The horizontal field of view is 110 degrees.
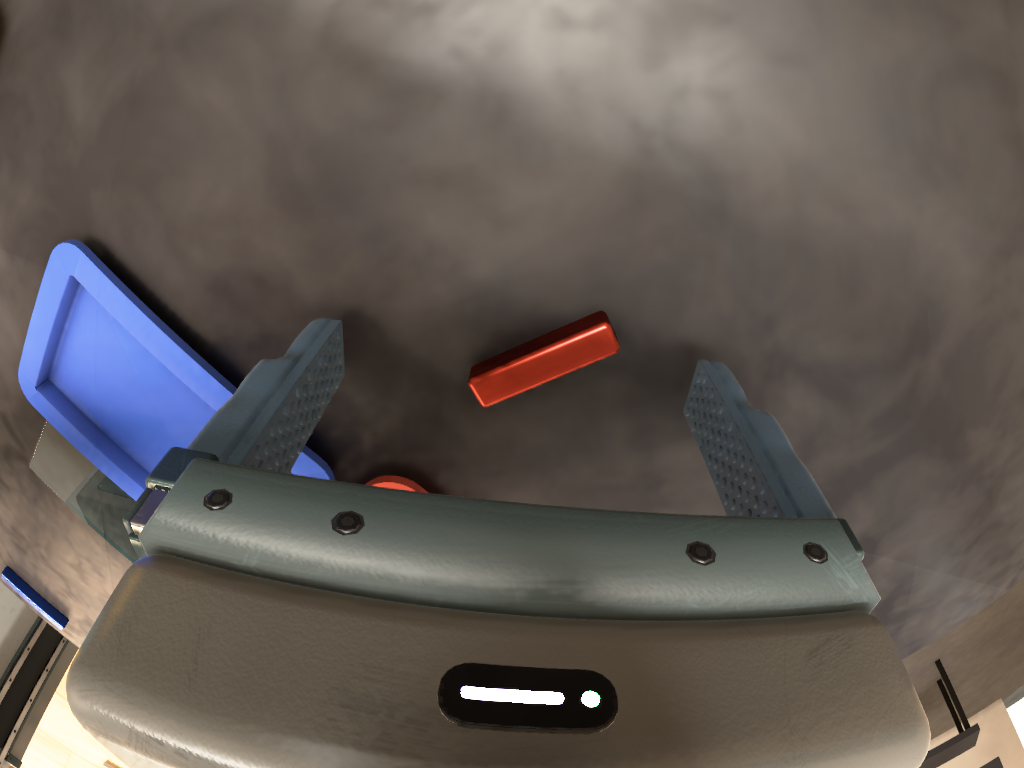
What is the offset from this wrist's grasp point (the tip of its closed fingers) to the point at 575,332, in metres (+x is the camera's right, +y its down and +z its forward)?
(0.017, -0.011, 0.000)

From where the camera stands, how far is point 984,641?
1809 mm

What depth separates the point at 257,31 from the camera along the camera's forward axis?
4.93 inches

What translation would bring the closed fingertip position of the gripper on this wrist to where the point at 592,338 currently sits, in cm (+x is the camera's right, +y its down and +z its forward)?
(2.3, -0.9, -0.1)

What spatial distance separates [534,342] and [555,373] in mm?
12

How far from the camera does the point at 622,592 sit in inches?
2.53

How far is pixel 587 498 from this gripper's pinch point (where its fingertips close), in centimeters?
7.6

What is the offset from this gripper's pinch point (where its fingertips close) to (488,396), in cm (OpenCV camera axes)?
(-1.0, 1.0, 1.1)

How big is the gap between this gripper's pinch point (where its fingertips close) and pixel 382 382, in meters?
0.054

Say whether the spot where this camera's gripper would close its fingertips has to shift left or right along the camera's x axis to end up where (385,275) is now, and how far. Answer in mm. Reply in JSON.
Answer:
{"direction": "left", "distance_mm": 43}

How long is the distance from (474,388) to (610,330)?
0.048 meters

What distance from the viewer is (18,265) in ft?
0.533

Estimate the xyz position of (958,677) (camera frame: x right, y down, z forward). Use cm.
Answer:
(264.5, 173.8, 201.3)

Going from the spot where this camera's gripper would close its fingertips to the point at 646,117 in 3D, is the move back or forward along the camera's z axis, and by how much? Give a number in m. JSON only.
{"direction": "back", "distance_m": 0.025}

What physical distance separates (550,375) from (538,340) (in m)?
0.012

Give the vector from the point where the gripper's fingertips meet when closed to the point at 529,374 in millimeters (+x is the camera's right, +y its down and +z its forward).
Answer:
(3, 2, 6)

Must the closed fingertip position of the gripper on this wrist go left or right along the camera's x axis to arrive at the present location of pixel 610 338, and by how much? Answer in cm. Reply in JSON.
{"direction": "right", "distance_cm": 2.8}

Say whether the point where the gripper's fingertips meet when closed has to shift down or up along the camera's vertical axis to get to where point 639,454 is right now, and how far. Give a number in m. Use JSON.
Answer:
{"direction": "down", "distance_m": 0.033}

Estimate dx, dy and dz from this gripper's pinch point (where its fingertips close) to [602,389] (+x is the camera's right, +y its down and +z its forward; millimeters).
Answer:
(30, 7, 22)

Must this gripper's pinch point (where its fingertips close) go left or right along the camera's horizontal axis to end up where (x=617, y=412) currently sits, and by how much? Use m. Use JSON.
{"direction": "right", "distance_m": 0.036}
